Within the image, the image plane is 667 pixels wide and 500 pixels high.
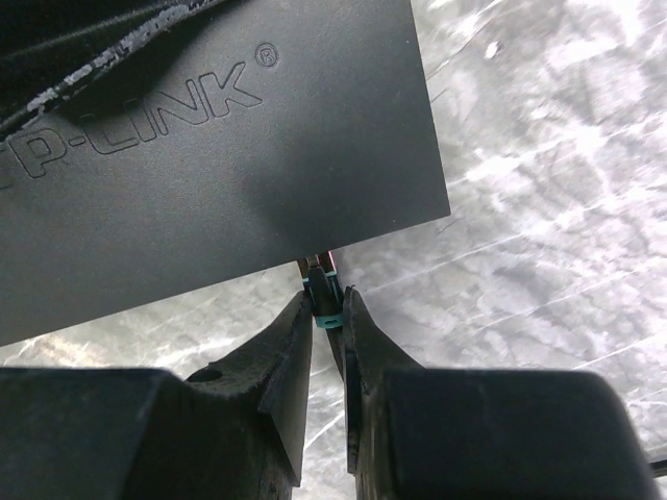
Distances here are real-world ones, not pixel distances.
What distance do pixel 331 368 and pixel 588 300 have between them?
0.11 metres

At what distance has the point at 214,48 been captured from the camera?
0.10 metres

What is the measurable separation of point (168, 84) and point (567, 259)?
5.79 inches

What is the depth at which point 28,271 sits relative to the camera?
0.12 m

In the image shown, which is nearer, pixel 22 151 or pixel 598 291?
pixel 22 151

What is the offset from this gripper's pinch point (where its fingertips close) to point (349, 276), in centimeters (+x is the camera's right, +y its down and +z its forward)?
(0.8, -0.8, 0.4)

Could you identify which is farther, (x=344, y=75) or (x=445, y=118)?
(x=445, y=118)

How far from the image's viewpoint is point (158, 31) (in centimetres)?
8.1

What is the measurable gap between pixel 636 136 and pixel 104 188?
167mm

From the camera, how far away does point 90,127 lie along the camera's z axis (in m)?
0.10

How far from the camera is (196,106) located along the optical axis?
0.340ft

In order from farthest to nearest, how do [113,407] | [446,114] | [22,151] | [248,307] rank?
[248,307] → [446,114] → [22,151] → [113,407]

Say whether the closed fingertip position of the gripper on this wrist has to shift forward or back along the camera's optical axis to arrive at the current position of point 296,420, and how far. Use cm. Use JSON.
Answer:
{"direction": "back", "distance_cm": 4.9}

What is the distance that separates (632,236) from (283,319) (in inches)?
5.26

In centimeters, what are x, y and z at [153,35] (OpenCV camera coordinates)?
(-3.7, -4.2, 8.1)

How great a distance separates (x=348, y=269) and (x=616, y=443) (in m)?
0.12

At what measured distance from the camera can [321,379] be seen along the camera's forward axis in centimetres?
17.4

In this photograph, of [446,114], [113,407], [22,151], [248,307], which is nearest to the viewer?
[113,407]

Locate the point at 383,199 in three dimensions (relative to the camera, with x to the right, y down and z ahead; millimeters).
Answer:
(12, -14, 122)

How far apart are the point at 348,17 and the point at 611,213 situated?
0.12m

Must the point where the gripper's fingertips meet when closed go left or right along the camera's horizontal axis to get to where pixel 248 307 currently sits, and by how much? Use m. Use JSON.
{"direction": "left", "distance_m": 0.030}

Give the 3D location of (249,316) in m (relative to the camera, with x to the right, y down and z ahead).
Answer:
(-0.035, 0.026, 0.158)

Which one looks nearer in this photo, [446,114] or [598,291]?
[446,114]

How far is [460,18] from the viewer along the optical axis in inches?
4.63

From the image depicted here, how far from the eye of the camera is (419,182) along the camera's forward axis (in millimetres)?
118

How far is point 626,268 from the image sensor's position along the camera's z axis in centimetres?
15.9

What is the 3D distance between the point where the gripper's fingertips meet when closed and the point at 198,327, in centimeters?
5.3
